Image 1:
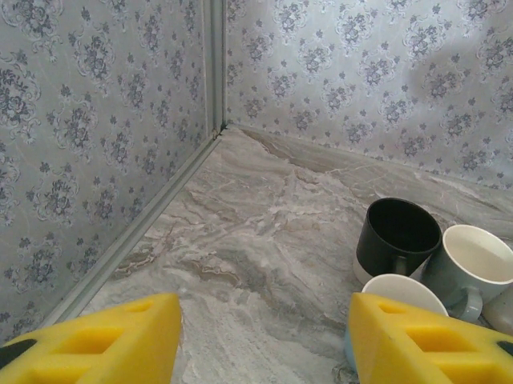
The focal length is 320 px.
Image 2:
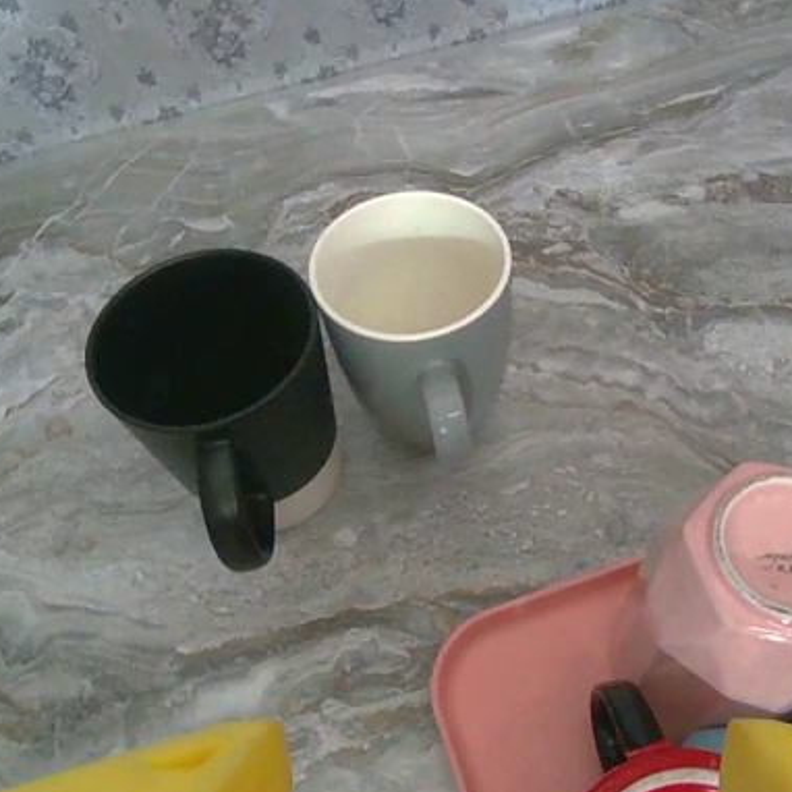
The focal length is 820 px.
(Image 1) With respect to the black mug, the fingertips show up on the left side of the frame.
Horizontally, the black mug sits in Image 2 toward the left.
